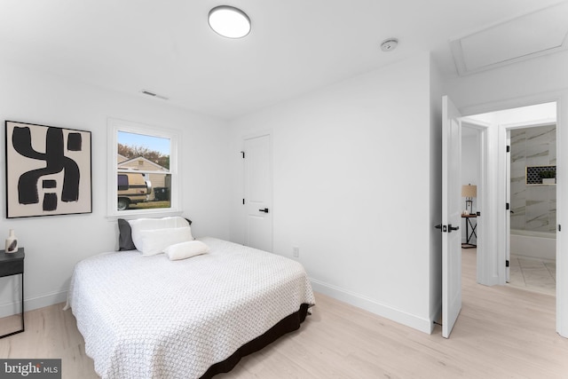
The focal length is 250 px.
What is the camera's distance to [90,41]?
2.07 meters

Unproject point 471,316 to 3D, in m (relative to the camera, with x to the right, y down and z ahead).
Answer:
(1.92, 1.30, 2.52)

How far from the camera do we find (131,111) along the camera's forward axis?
327 cm

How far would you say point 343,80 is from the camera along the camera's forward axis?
2.80 m

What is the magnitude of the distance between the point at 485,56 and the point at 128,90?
12.8ft

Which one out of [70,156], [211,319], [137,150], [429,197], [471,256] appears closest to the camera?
[211,319]

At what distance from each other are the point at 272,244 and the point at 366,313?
1592 mm

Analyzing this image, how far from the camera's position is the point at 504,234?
130 inches

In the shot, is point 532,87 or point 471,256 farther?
point 471,256

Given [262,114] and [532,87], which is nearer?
[532,87]

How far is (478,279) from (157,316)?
3.95m

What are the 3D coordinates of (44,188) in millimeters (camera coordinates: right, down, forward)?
(-2542, -9, 2625)

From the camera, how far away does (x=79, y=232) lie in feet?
9.45

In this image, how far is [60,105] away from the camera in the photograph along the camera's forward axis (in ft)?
9.02

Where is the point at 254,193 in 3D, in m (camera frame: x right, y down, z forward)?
(-0.47, 0.07, 3.94)

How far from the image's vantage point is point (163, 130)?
3572 millimetres

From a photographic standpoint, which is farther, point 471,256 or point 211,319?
point 471,256

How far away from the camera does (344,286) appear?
111 inches

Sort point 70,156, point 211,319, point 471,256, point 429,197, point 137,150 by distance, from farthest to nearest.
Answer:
point 471,256, point 137,150, point 70,156, point 429,197, point 211,319

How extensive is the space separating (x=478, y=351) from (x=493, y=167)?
2421 mm

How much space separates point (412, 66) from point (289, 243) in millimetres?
2474

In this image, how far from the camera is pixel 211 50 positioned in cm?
221

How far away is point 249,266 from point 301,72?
6.85ft
